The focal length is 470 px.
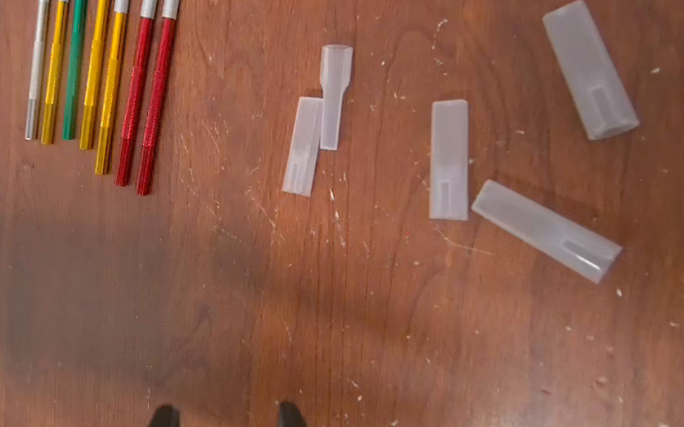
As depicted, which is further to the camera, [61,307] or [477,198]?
[61,307]

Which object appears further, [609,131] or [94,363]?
[94,363]

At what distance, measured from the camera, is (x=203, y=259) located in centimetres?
24.0

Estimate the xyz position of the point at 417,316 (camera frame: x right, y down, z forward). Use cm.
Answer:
(2.6, 3.5, 19.7)

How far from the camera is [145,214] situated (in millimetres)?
256

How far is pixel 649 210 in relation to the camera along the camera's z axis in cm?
16.8

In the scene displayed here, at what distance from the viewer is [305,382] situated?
0.218 metres

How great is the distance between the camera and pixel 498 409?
0.617 ft

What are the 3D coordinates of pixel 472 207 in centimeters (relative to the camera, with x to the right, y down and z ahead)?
(4.3, -0.3, 18.3)

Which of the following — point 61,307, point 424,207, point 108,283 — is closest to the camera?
point 424,207

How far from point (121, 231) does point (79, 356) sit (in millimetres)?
88

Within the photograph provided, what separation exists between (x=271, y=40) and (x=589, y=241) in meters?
0.144

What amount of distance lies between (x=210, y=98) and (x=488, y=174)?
13.4 centimetres

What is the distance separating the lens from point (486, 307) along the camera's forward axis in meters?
0.188

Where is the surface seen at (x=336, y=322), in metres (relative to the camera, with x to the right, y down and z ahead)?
(-0.005, 0.042, 0.211)

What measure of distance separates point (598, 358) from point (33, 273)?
0.325 meters

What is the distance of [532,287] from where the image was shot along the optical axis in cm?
18.2

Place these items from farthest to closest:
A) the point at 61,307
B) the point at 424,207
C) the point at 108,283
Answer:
1. the point at 61,307
2. the point at 108,283
3. the point at 424,207

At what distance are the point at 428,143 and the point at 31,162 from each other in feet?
0.921

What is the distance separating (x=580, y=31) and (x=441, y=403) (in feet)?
0.419

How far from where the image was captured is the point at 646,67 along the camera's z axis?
16.6 cm

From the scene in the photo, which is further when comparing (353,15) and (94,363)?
(94,363)

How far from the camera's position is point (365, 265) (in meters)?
0.204
